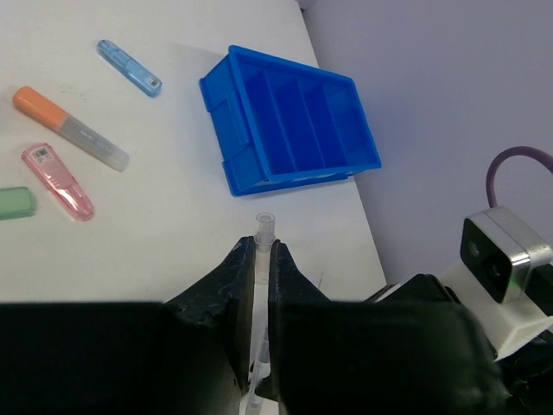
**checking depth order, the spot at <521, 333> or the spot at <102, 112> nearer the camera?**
spot at <521, 333>

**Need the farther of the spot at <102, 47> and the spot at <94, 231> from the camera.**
spot at <102, 47>

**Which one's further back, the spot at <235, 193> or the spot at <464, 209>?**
spot at <464, 209>

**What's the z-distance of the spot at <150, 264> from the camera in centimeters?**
38.6

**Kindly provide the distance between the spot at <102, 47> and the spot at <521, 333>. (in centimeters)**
48.9

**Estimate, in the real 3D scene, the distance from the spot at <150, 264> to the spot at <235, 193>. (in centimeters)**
16.3

